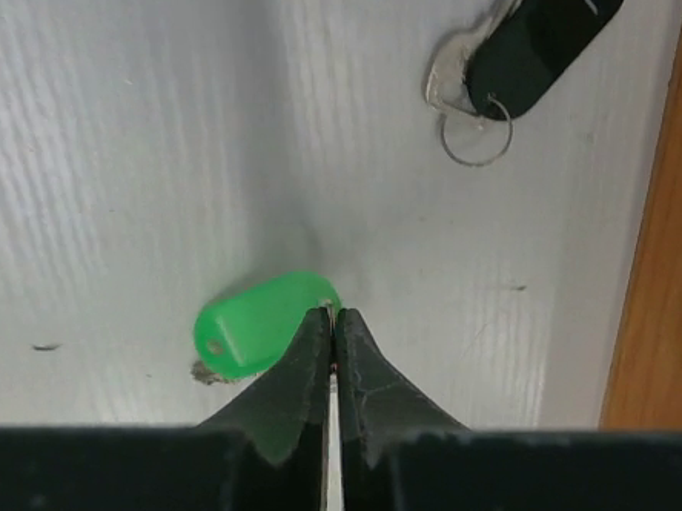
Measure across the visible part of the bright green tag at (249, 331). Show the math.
Real size: about 4.2 cm
Edge pixels: (198, 353), (336, 297)
Apparent size = sqrt((336 - 198)^2 + (353 - 297)^2) = 149 px
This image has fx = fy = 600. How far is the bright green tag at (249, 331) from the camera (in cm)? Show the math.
Distance from the camera = focal length * real size / apparent size = 600 * 4.2 / 149 = 16.9 cm
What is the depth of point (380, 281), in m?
0.176
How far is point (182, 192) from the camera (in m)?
0.149
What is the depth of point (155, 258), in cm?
15.7
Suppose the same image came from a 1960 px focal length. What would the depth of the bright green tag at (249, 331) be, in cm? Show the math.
Distance from the camera = focal length * real size / apparent size = 1960 * 4.2 / 149 = 55.2 cm
